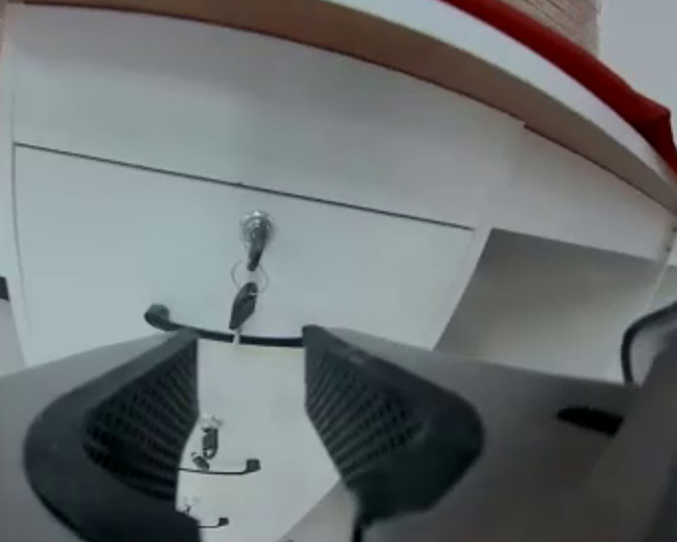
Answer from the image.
how far away is the spot at pixel <156, 250> from the camera in this shot
A rough figure will do. Spell it out.
Answer:
Fifteen centimetres.
So how far away from us is the drawer at <102, 240> in this picture? A rough figure will do. Spell it out.
Answer:
Fourteen centimetres.
How far off is the spot at pixel <216, 190> from whoever took this picture? A rough figure will do. Spell it out.
Answer:
Fourteen centimetres.
Camera distance of the spot at pixel <12, 291>? A rough figure will do. Spell it out.
Answer:
Fourteen centimetres.
